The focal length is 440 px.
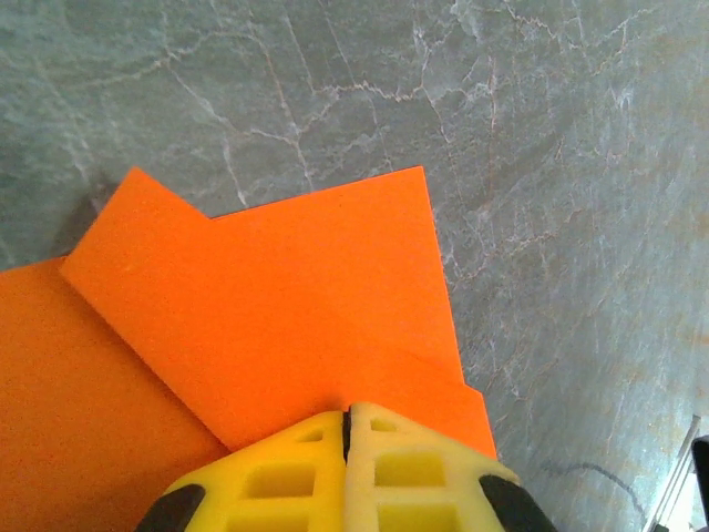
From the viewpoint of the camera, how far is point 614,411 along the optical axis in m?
0.258

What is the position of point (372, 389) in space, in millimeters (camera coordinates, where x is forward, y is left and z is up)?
(100, -5, -28)

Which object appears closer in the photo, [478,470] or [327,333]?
[478,470]

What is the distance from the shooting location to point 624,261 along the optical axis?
0.776ft

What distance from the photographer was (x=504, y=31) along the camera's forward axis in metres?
0.125

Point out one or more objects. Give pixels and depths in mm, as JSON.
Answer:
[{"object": "grey marbled table", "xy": [532, 133], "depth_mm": 145}, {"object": "bright orange folded paper plane", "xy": [300, 300], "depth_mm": 84}]

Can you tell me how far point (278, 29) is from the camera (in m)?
0.075

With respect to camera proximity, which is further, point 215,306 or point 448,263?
point 448,263

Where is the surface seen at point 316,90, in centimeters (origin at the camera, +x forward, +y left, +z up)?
(8.2, 0.6, 3.3)

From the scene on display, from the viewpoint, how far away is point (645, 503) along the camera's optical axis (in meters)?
0.361

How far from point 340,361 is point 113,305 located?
0.047 meters

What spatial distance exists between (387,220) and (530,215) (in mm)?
75

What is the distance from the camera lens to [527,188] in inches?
5.77

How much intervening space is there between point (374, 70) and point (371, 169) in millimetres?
20

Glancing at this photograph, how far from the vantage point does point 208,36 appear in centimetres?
6.6

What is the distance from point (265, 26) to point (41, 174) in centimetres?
4.2

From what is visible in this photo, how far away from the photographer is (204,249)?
68 mm

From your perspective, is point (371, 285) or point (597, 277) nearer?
point (371, 285)
